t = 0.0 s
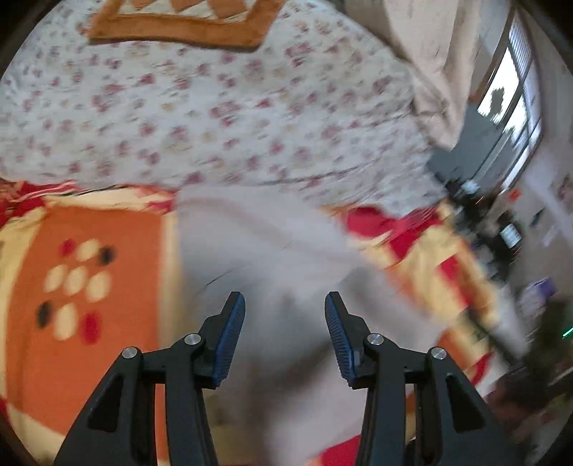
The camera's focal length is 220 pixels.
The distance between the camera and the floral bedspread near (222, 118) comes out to fourteen inches.
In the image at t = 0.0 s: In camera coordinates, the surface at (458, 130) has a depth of twenty-three inches.
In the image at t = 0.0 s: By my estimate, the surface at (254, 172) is sixteen inches from the camera.
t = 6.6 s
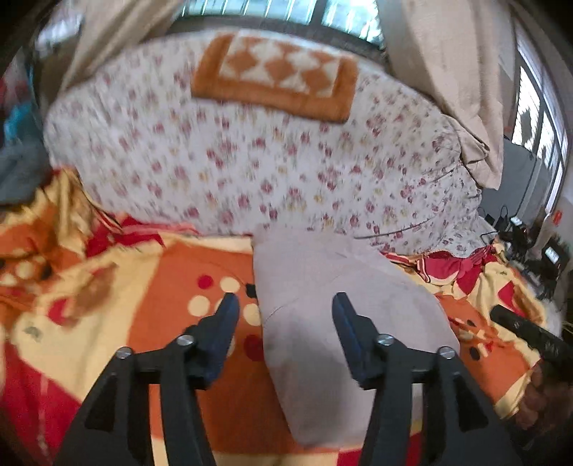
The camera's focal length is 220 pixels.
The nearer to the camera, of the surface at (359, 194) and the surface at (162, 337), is the surface at (162, 337).
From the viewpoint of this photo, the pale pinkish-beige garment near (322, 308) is nine inches away.
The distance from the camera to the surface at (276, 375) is seven inches.
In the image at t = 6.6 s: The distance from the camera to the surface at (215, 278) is thirteen inches.
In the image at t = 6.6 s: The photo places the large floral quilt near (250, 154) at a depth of eighteen inches.
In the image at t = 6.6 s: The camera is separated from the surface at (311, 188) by nineteen inches.
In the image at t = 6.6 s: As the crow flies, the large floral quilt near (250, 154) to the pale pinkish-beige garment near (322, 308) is fifteen inches.
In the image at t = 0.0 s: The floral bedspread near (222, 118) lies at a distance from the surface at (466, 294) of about twenty-five inches.
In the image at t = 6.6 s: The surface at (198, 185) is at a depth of seventeen inches.
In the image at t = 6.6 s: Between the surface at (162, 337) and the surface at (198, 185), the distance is thirteen inches.
